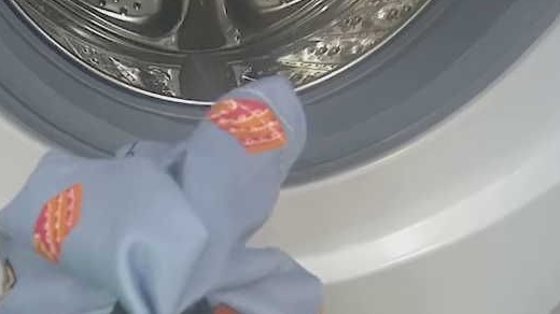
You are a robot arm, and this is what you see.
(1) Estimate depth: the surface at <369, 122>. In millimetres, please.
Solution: 307 millimetres
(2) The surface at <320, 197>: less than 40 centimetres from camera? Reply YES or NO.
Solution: YES
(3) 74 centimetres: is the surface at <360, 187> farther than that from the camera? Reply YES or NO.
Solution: NO
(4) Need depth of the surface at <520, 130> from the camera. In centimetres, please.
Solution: 33.0 centimetres
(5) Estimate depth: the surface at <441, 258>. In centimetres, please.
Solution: 37.1 centimetres
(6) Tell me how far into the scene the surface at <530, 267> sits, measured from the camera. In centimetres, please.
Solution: 39.7 centimetres
